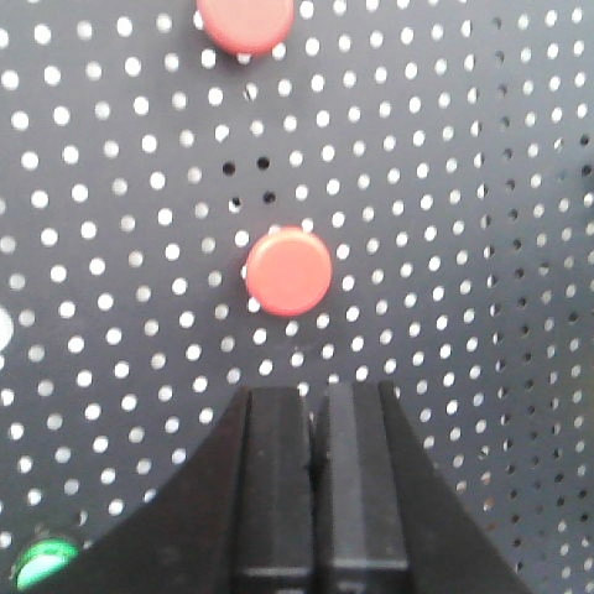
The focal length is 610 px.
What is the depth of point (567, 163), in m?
0.324
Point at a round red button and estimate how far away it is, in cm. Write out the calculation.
Position in the image: (290, 262)
Edges: (289, 228), (289, 316)
Apparent size = 316 - 228 = 88 px
True size ≈ 3.9 cm
Depth = focal length × true size / apparent size = 610 × 3.9 / 88 = 27.0 cm
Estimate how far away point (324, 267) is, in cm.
27.5
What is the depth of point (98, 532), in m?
0.280
